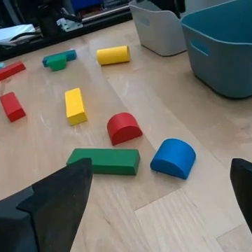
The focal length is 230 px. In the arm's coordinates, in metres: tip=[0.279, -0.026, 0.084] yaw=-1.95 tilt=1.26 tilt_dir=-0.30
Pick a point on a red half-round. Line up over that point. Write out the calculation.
Red half-round: pixel (124, 129)
Where the gripper would land: (184, 247)
Error right in the picture ≈ -0.046 m
Error up in the picture ≈ 0.124 m
Picture right, in the arm's axes = (cos(yaw), sin(yaw)) = (cos(-1.95), sin(-1.95)) = (-0.370, -0.929)
Picture up, in the arm's axes = (-sin(yaw), cos(yaw)) = (0.929, -0.370)
Move = error right × picture right + error up × picture up = -0.046 × (-0.370, -0.929) + 0.124 × (0.929, -0.370) = (0.132, -0.003) m
New position = tip + move = (0.279, -0.026) + (0.132, -0.003) = (0.411, -0.029) m
Length of the move = √(0.132² + (-0.003)²) = 0.132 m
Already lined up (within 0.02 m)? 0.132 ≥ 0.02, so no
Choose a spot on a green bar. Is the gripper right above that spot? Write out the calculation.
Green bar: pixel (105, 160)
Where the gripper would land: (184, 247)
Error right in the picture ≈ -0.066 m
Error up in the picture ≈ 0.084 m
Picture right, in the arm's axes = (cos(yaw), sin(yaw)) = (cos(-1.95), sin(-1.95)) = (-0.370, -0.929)
Picture up, in the arm's axes = (-sin(yaw), cos(yaw)) = (0.929, -0.370)
Move = error right × picture right + error up × picture up = -0.066 × (-0.370, -0.929) + 0.084 × (0.929, -0.370) = (0.102, 0.030) m
New position = tip + move = (0.279, -0.026) + (0.102, 0.030) = (0.381, 0.004) m
Length of the move = √(0.102² + 0.030²) = 0.106 m
Lined up (within 0.02 m)? 0.106 ≥ 0.02, so no
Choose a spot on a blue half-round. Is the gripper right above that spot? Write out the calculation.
Blue half-round: pixel (173, 156)
Where the gripper would land: (184, 247)
Error right in the picture ≈ 0.003 m
Error up in the picture ≈ 0.071 m
Picture right, in the arm's axes = (cos(yaw), sin(yaw)) = (cos(-1.95), sin(-1.95)) = (-0.370, -0.929)
Picture up, in the arm's axes = (-sin(yaw), cos(yaw)) = (0.929, -0.370)
Move = error right × picture right + error up × picture up = 0.003 × (-0.370, -0.929) + 0.071 × (0.929, -0.370) = (0.065, -0.029) m
New position = tip + move = (0.279, -0.026) + (0.065, -0.029) = (0.344, -0.055) m
Length of the move = √(0.065² + (-0.029)²) = 0.071 m
Lined up (within 0.02 m)? 0.071 ≥ 0.02, so no
